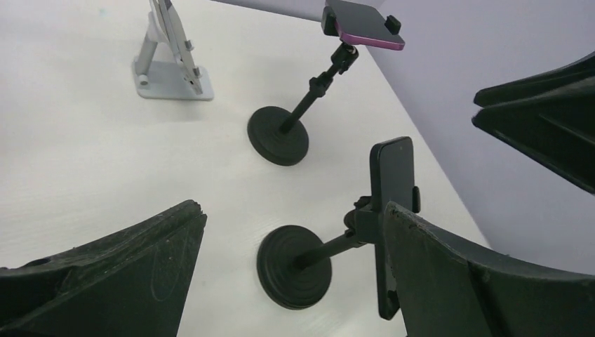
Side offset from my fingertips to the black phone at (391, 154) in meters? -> Right 0.074 m
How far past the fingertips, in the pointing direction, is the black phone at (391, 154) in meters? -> 0.081 m
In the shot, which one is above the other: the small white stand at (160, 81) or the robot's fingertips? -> The small white stand at (160, 81)
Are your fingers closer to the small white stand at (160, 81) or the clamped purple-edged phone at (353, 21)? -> The clamped purple-edged phone
